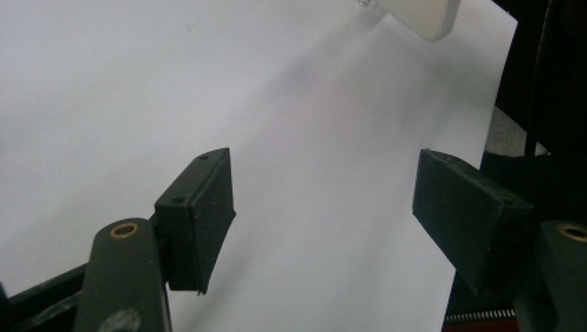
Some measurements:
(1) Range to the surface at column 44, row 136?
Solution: 5.9 inches
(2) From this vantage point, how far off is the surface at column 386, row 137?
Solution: 9.3 inches
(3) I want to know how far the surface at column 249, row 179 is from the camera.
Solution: 7.1 inches
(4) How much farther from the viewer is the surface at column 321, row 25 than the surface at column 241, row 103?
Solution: 2.7 inches
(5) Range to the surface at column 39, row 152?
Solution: 5.7 inches
